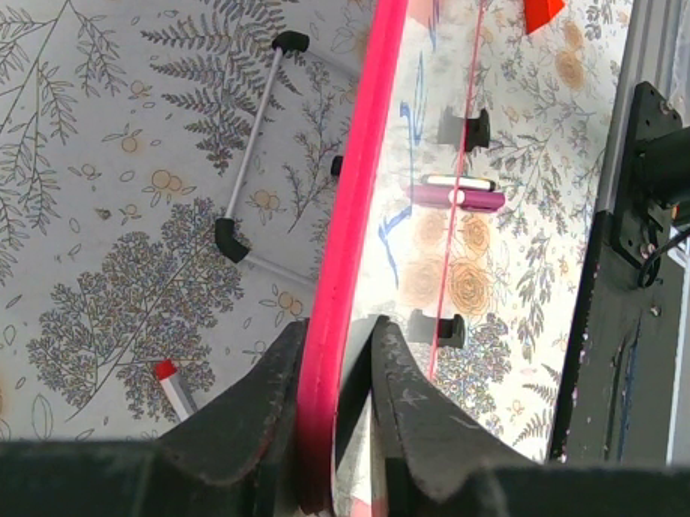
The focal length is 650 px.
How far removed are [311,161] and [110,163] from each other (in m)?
0.124

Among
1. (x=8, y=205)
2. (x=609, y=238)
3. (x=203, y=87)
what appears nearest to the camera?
(x=8, y=205)

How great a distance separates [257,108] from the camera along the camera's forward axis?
1.275ft

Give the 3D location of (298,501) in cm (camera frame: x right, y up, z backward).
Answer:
(-0.7, -3.8, -10.0)

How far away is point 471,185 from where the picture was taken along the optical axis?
1.545ft

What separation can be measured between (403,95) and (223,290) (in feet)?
0.776

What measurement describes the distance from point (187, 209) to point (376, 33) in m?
0.247

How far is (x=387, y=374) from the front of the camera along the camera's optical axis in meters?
0.107

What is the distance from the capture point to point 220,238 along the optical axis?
1.163 feet

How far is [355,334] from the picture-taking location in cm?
11.2

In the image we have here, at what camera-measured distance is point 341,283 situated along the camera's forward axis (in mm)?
103

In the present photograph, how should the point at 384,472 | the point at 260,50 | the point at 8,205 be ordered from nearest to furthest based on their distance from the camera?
the point at 384,472 < the point at 8,205 < the point at 260,50

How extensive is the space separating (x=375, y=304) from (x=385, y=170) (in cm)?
2.7

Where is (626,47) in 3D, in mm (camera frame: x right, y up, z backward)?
(290, 218, -663)

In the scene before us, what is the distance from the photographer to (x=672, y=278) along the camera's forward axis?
1.970 ft

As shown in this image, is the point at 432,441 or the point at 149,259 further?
the point at 149,259

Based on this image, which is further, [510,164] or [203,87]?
[510,164]

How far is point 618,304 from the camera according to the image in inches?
21.47

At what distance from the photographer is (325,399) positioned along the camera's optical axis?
0.323 ft

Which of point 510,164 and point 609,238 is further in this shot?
point 609,238

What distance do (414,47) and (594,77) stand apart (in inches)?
21.09

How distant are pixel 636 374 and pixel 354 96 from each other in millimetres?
332

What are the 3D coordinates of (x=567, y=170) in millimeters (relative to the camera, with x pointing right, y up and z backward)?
(191, 75, -553)
